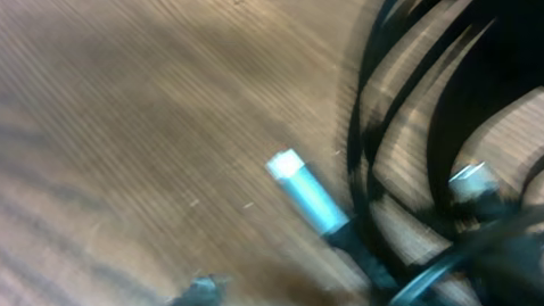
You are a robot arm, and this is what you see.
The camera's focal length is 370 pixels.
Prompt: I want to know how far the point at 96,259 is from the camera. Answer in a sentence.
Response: Its depth is about 150 millimetres.

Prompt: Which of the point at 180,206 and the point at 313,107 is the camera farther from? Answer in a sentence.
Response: The farther one is the point at 313,107.

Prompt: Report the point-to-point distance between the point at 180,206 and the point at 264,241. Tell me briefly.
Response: Around 41 millimetres, point to point.

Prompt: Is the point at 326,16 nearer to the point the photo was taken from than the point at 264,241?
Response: no

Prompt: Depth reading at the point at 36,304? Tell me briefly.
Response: Around 139 millimetres.

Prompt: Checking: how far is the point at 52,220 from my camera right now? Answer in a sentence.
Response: It's roughly 157 millimetres from the lens.

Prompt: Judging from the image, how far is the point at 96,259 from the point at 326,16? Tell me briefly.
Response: Best guess: 205 millimetres.

